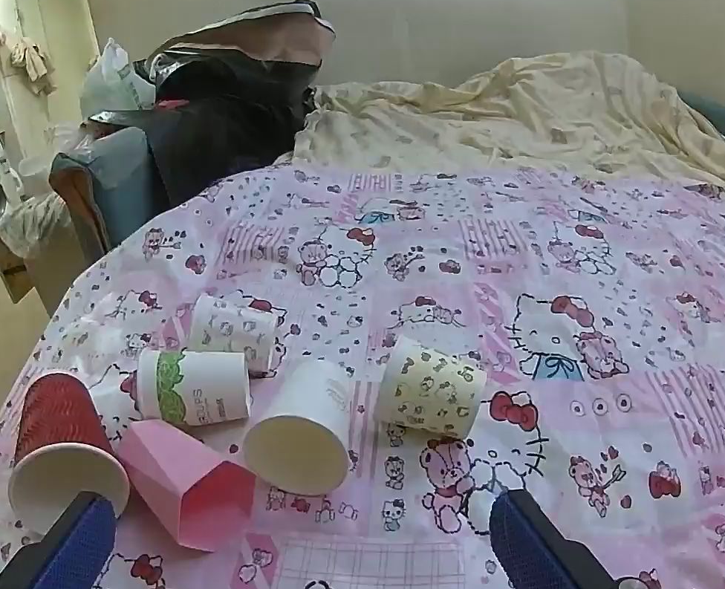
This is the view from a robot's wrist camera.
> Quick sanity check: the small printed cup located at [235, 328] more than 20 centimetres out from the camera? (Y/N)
Y
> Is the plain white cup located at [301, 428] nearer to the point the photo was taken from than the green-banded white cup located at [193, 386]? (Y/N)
Y
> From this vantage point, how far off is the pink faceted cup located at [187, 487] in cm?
23.2 centimetres, roughly.
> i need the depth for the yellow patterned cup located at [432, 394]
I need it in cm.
Roughly 31.2 centimetres from the viewpoint.
